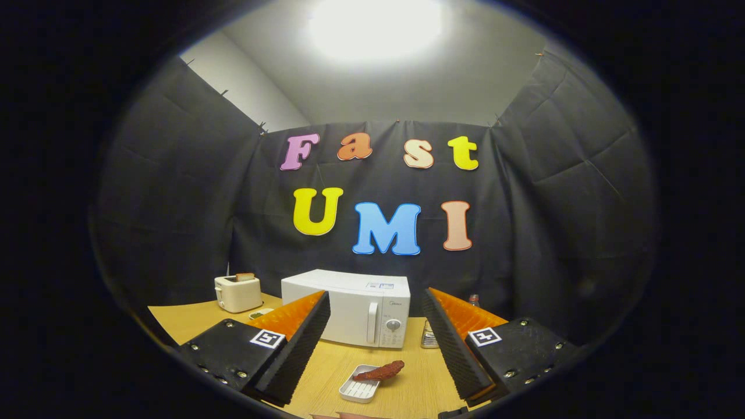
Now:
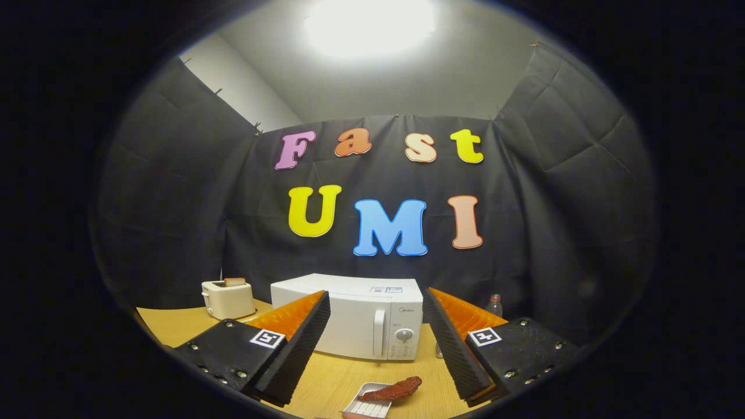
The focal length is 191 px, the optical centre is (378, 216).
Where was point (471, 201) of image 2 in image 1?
[463, 206]
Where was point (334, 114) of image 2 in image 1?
[339, 116]
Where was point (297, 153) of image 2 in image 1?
[301, 155]
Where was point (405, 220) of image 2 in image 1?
[400, 223]
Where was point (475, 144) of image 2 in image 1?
[471, 151]
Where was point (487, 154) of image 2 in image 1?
[482, 161]
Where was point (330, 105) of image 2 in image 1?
[334, 104]
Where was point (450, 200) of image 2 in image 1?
[444, 205]
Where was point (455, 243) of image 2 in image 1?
[446, 245]
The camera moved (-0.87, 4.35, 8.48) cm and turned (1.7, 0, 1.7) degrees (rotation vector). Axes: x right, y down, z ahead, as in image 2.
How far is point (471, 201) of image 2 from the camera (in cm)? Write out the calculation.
Match in image 1: (463, 206)
Lens distortion: too large to triangulate
Depth ≈ 89.5 cm
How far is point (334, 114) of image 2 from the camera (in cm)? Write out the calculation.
Match in image 1: (339, 116)
Lens distortion: too large to triangulate
Depth ≈ 231.1 cm
